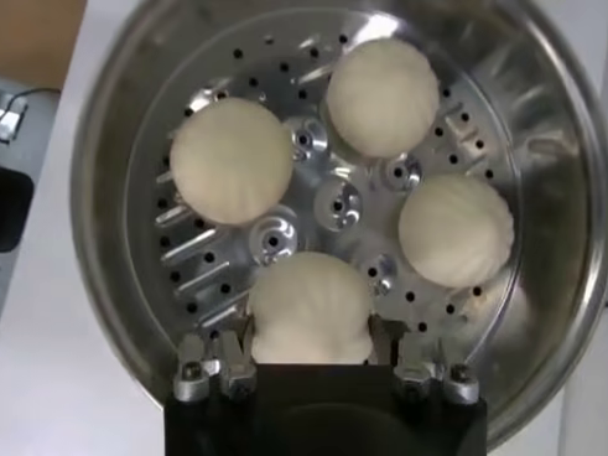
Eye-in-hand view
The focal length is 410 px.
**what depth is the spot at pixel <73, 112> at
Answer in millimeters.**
399

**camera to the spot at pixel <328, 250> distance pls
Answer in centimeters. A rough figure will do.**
27

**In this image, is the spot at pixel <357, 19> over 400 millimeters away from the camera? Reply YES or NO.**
NO

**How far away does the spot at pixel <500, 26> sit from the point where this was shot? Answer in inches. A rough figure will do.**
10

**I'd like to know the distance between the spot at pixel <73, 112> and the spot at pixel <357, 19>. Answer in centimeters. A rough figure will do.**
29

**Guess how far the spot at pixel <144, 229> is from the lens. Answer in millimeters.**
253

